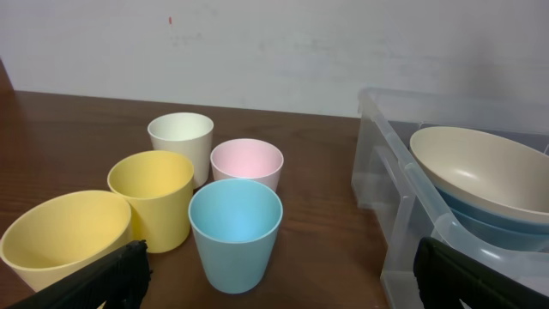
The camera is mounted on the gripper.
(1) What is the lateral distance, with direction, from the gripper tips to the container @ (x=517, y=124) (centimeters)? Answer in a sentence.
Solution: To be in line with the container @ (x=517, y=124), the fingertips should slide 33.2cm to the right.
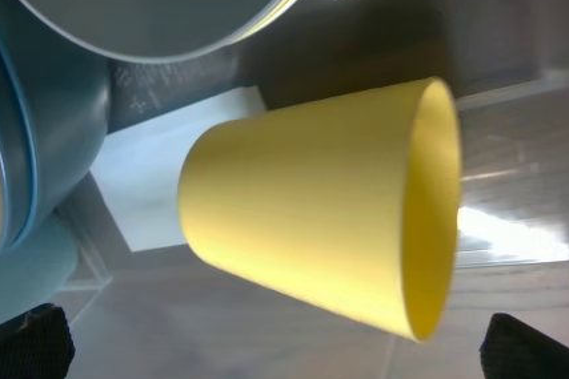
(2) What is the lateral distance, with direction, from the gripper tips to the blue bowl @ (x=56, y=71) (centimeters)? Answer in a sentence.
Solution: To be in line with the blue bowl @ (x=56, y=71), the fingertips should slide 7.4cm to the left.
